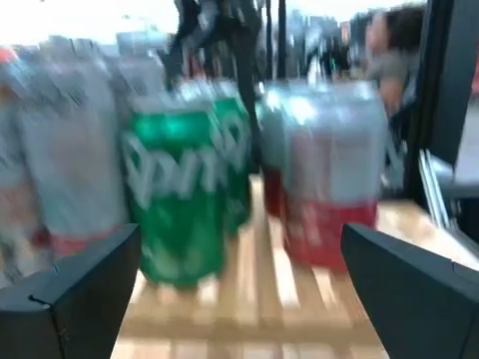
Lateral shift needed to align the end effector with the silver-and-red can at (x=327, y=171) (millimetres)? Tell me briefly.
Around 59 millimetres to the right.
Fingertips to the green can at (x=176, y=189): how far (millimetres)? Tell me briefly.
Around 90 millimetres to the green can at (x=176, y=189).
how far ahead of the gripper tips is the silver-and-red can at (x=327, y=171) along its axis
Answer in millimetres. Answer in a sentence.
I'd say 94 millimetres.
